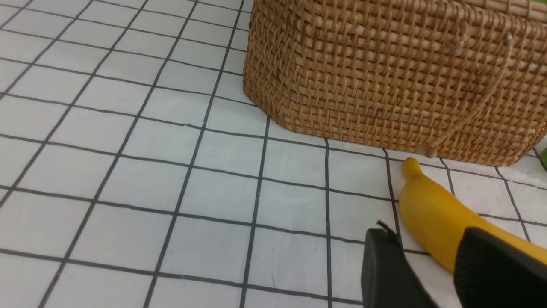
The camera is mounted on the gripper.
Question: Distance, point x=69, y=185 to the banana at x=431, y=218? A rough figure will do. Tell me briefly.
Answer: 22cm

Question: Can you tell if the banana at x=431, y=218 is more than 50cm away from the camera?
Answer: No

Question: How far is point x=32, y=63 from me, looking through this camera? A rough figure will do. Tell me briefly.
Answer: 30cm, roughly.

